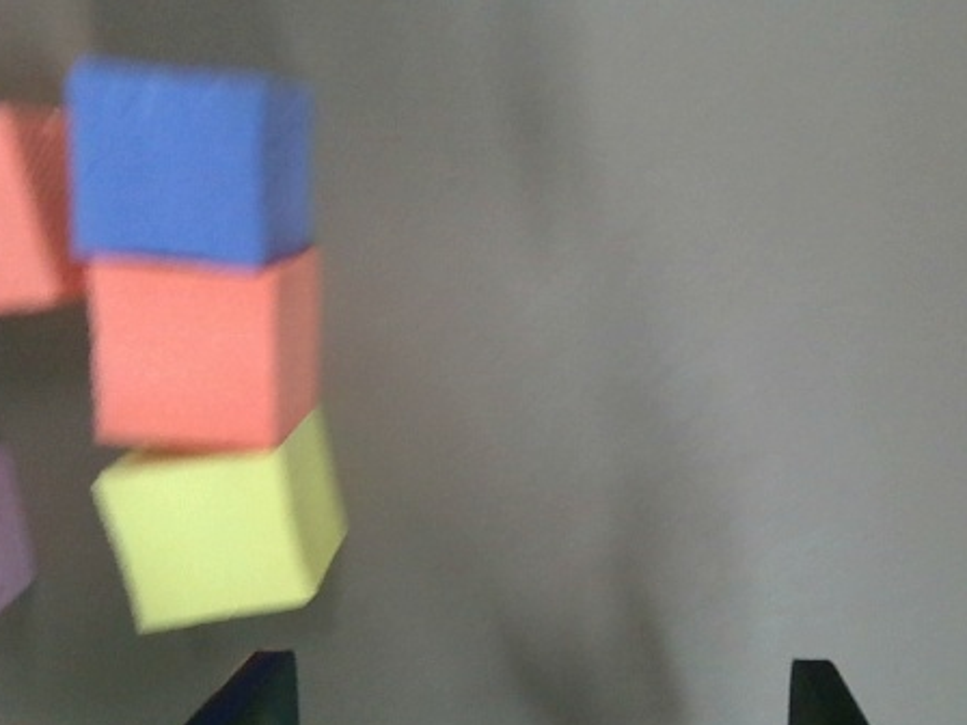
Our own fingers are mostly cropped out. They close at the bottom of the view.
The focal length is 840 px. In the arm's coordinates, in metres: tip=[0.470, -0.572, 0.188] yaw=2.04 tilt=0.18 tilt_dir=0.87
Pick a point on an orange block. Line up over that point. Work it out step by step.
Orange block: pixel (206, 352)
Where the gripper would land: (539, 415)
Offset right in the image ≈ -0.112 m
Offset up in the image ≈ 0.043 m
Image right, in the arm's axes = (cos(yaw), sin(yaw)) = (cos(2.04), sin(2.04)) = (-0.452, 0.892)
Image up, in the arm's axes = (-sin(yaw), cos(yaw)) = (-0.892, -0.452)
Move = offset right * image right + offset up * image up = -0.112 * (-0.452, 0.892) + 0.043 * (-0.892, -0.452) = (0.012, -0.119) m
Goal = tip + move = (0.470, -0.572) + (0.012, -0.119) = (0.482, -0.691) m
Length of the move = sqrt(0.012^2 + (-0.119)^2) = 0.120 m
Lined up to begin with (within 0.02 m)? 0.120 >= 0.02, so no
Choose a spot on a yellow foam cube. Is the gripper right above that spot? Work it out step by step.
Yellow foam cube: pixel (225, 536)
Where the gripper would land: (539, 415)
Offset right in the image ≈ -0.113 m
Offset up in the image ≈ -0.024 m
Image right, in the arm's axes = (cos(yaw), sin(yaw)) = (cos(2.04), sin(2.04)) = (-0.452, 0.892)
Image up, in the arm's axes = (-sin(yaw), cos(yaw)) = (-0.892, -0.452)
Move = offset right * image right + offset up * image up = -0.113 * (-0.452, 0.892) + (-0.024) * (-0.892, -0.452) = (0.072, -0.090) m
Goal = tip + move = (0.470, -0.572) + (0.072, -0.090) = (0.542, -0.662) m
Length of the move = sqrt(0.072^2 + (-0.090)^2) = 0.115 m
Lined up (within 0.02 m)? 0.115 >= 0.02, so no
